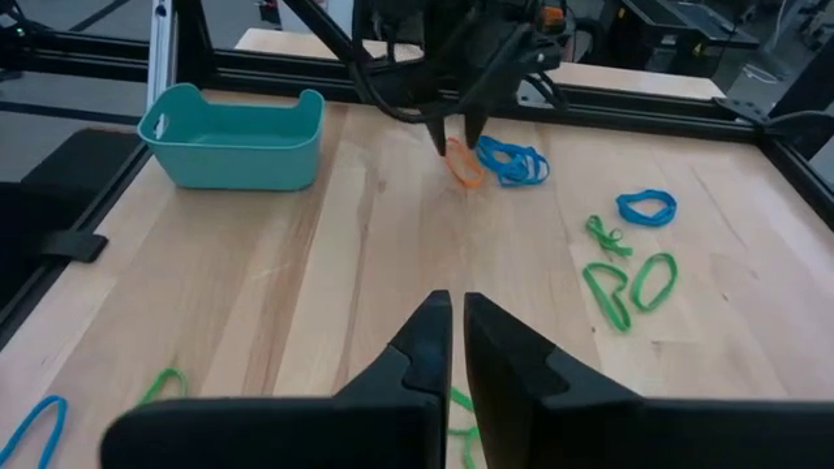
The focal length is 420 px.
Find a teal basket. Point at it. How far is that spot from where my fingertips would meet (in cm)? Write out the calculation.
Where the fingertips would meet: pixel (460, 308), depth: about 10.9 cm
Teal basket: pixel (210, 149), depth: about 35.4 cm
Ahead = object depth - fingertip depth = 35.4 - 10.9 = 24.5 cm
Right of the fingertips: about -18.7 cm
Down from the fingertips: about -9.3 cm
Straight-line distance = sqrt(ahead^2 + right^2 + down^2) = sqrt(24.5^2 + (-18.7)^2 + (-9.3)^2) = 32.2 cm
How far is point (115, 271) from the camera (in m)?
0.33
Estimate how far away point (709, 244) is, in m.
0.41
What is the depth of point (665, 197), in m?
0.45
